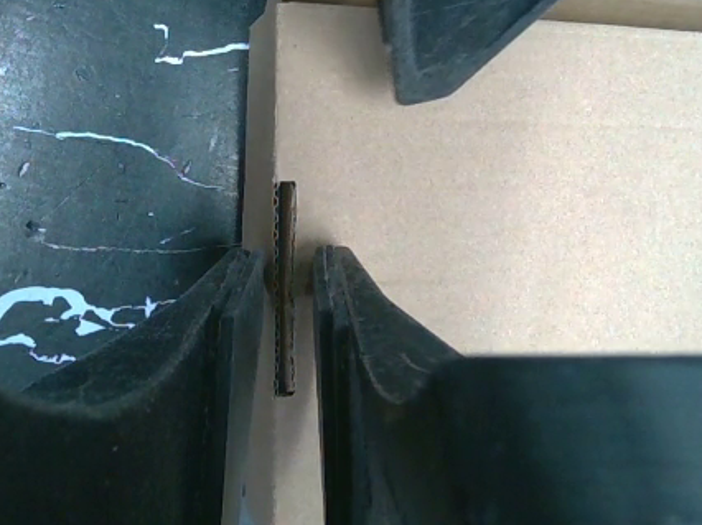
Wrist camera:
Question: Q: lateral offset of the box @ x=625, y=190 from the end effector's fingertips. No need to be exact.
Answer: I'd say 9 cm to the right.

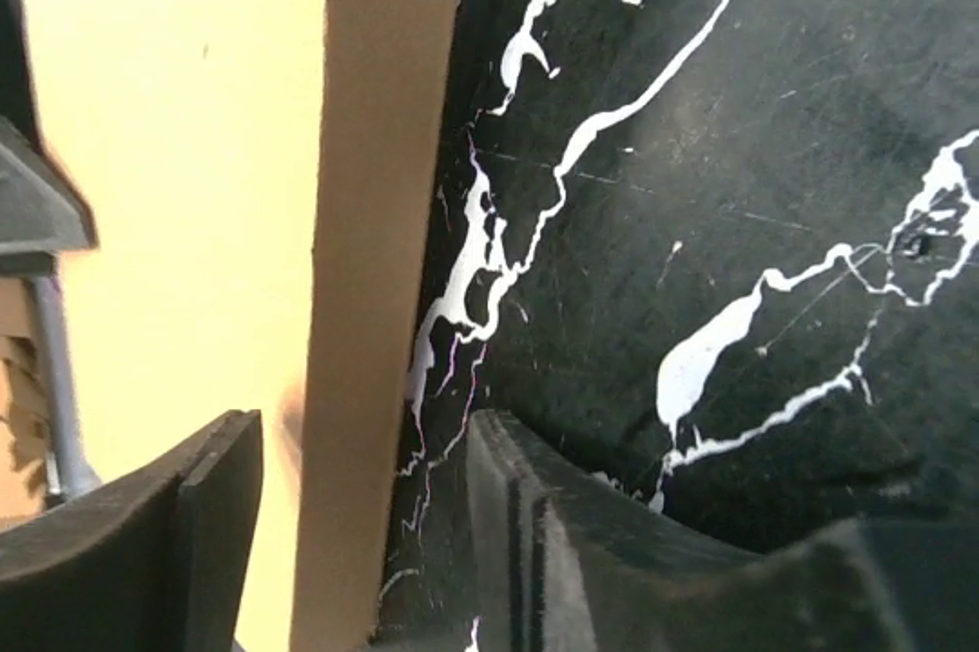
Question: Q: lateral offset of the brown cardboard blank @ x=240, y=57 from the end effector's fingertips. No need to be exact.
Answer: I'd say 2 cm to the left.

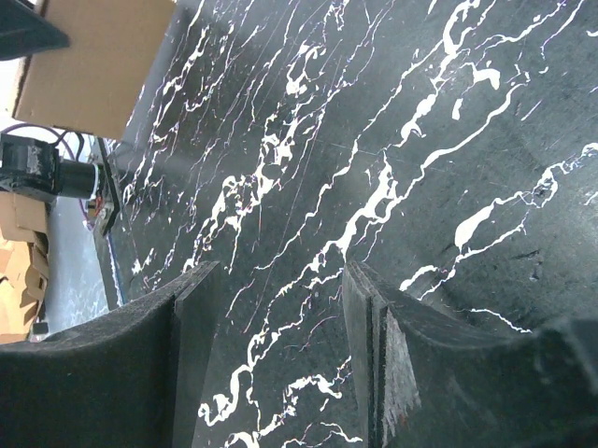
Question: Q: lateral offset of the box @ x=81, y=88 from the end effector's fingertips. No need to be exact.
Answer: I'd say 26 cm to the left.

